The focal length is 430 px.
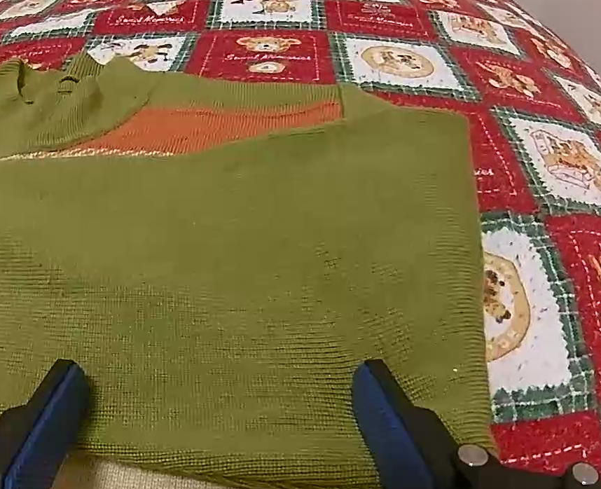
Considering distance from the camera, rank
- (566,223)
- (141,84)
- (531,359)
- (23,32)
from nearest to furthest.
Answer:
(531,359) → (566,223) → (141,84) → (23,32)

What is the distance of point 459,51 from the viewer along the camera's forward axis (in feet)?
0.987

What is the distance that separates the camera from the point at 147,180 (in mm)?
160

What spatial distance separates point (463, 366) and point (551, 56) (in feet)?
1.248

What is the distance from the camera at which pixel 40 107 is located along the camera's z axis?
203 mm

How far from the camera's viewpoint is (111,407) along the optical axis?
0.100m

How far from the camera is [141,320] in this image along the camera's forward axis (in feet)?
0.394

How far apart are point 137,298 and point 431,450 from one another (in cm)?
9.4

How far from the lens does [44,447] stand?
0.228 ft

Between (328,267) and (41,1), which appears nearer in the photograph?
(328,267)

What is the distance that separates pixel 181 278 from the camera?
0.131 m

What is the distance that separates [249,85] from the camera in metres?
0.226

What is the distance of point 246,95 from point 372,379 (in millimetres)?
169

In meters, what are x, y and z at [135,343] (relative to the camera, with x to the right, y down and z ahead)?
(-0.047, 0.029, 0.115)

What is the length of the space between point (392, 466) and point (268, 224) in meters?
0.090

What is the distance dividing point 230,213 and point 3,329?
0.088m

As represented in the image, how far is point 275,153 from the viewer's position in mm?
173

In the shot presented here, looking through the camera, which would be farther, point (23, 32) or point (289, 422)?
point (23, 32)

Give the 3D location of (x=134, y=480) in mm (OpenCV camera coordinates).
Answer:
(-38, 58, 88)

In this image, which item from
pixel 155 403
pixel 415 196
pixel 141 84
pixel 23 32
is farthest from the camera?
pixel 23 32

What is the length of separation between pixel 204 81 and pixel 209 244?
0.129 metres

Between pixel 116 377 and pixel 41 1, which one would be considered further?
pixel 41 1

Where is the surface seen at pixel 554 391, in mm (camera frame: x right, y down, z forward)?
(88, 48, 121)
